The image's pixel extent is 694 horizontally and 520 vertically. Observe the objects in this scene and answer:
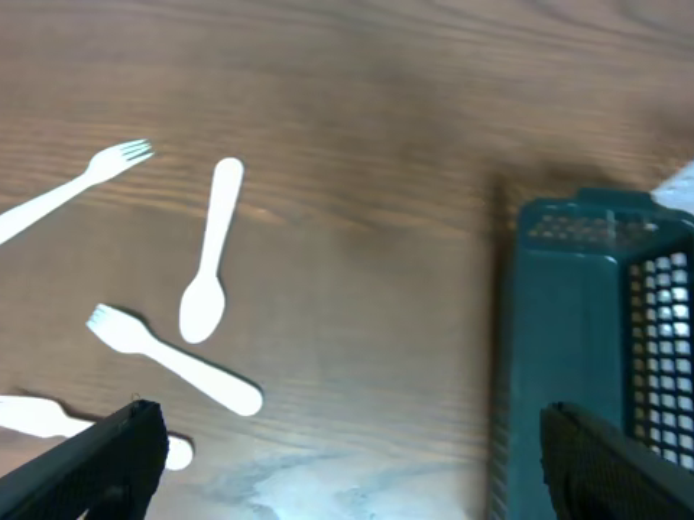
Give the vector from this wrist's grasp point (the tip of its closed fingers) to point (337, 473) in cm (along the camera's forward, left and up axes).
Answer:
(27.1, 0.6, -13.3)

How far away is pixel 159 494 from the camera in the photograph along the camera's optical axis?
0.362 m

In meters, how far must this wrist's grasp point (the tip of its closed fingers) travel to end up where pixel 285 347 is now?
0.296

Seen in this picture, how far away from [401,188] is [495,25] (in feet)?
0.624

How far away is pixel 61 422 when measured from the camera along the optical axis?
1.218ft

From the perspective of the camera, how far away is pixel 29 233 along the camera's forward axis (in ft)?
1.325

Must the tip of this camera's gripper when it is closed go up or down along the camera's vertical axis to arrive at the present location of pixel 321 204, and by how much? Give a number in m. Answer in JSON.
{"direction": "up", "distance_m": 0.082}

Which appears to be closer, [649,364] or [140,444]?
[140,444]

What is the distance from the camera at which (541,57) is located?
44.0cm

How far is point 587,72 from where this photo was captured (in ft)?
1.433

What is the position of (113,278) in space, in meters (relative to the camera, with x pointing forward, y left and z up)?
(0.396, 0.198, -0.015)

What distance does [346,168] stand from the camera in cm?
41.7

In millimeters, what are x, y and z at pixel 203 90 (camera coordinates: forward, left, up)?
(433, 133, 157)

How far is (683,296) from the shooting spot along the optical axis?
12.92 inches

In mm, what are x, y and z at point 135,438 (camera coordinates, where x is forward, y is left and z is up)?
(90, 41, -35)

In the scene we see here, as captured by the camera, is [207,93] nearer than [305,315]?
No

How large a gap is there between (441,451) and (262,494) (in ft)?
0.472

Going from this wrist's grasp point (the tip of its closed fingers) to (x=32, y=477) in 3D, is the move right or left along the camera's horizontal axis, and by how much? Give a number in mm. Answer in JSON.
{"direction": "left", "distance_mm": 43}

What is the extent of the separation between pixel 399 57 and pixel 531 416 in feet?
1.105

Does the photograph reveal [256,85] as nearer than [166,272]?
No

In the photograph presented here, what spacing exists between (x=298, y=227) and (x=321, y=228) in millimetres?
20

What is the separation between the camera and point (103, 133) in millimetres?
423

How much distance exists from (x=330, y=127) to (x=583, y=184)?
0.755 feet

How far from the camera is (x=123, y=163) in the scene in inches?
16.35

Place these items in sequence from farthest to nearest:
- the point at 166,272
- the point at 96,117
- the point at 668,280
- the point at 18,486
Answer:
the point at 96,117
the point at 166,272
the point at 668,280
the point at 18,486

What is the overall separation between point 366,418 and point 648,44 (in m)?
0.434

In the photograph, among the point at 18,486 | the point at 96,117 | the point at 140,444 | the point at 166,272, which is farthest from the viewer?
the point at 96,117
